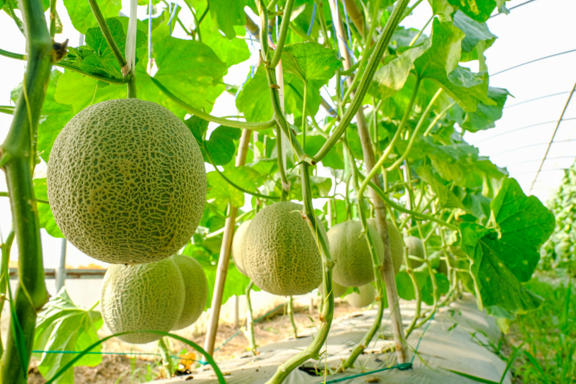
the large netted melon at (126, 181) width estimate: 15.2 cm
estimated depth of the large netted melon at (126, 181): 44.7 cm
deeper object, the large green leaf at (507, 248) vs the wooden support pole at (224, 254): the wooden support pole
